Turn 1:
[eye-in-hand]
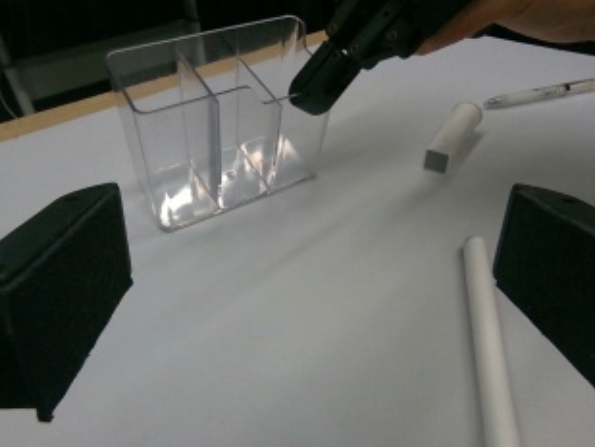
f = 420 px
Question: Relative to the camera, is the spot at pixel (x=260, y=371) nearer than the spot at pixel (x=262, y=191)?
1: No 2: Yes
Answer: 2: Yes

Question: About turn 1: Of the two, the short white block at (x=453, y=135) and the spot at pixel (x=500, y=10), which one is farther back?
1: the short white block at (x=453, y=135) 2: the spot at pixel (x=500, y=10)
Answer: 1: the short white block at (x=453, y=135)

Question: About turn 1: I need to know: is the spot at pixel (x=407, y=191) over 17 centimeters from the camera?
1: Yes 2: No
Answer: 1: Yes

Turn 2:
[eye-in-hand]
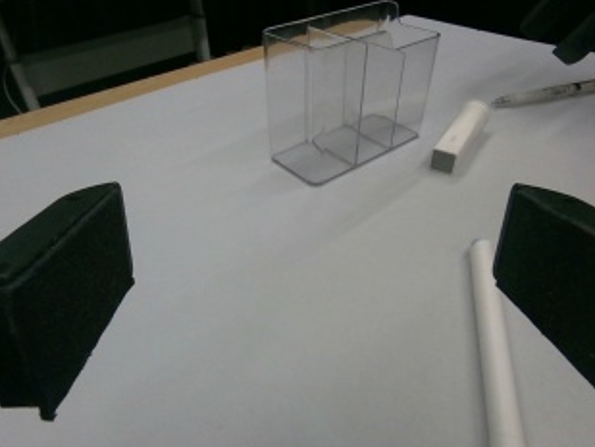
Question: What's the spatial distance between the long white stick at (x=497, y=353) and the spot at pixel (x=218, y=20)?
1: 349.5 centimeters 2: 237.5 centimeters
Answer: 2: 237.5 centimeters

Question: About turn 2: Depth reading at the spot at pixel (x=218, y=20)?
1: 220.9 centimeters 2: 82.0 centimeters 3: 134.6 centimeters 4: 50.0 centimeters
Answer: 1: 220.9 centimeters

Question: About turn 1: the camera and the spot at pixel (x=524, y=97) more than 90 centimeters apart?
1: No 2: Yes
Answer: 1: No

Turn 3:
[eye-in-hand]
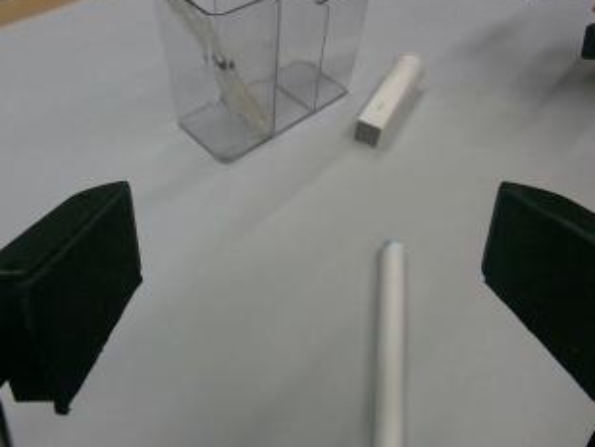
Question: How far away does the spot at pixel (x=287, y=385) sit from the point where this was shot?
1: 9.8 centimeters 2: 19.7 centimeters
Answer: 2: 19.7 centimeters

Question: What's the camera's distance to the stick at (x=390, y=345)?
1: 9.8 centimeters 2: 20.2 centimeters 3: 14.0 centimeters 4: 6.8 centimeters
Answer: 2: 20.2 centimeters

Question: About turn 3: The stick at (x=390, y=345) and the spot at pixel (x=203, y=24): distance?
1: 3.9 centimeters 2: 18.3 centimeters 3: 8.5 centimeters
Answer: 2: 18.3 centimeters

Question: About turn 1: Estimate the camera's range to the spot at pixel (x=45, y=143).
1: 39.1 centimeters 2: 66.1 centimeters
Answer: 1: 39.1 centimeters

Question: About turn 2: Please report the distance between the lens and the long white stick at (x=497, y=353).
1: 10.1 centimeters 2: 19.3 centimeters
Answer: 2: 19.3 centimeters

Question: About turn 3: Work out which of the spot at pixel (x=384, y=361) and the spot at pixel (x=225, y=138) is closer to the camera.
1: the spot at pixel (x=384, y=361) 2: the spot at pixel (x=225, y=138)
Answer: 1: the spot at pixel (x=384, y=361)

